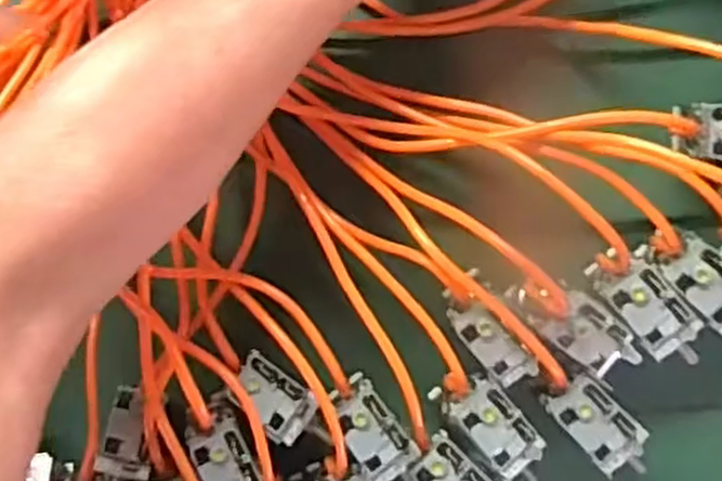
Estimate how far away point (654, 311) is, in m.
0.328
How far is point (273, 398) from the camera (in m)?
0.345
